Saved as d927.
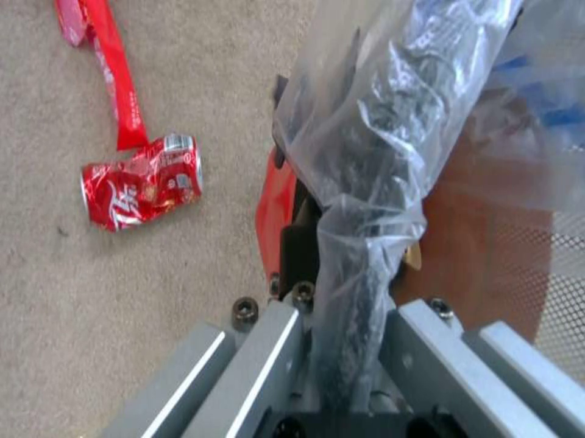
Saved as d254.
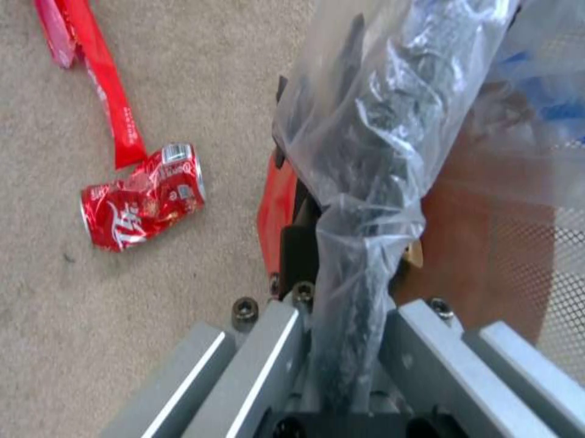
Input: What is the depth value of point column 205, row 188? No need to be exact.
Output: 393 mm
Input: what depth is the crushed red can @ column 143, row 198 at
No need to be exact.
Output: 338 mm
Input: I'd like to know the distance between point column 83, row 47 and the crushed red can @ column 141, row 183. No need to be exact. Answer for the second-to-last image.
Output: 145 mm
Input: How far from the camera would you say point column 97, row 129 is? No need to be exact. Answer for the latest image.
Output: 351 mm
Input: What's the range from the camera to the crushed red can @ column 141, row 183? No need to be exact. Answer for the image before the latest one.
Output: 343 mm
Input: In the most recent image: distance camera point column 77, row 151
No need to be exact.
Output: 343 mm
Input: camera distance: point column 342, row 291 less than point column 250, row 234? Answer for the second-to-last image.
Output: yes
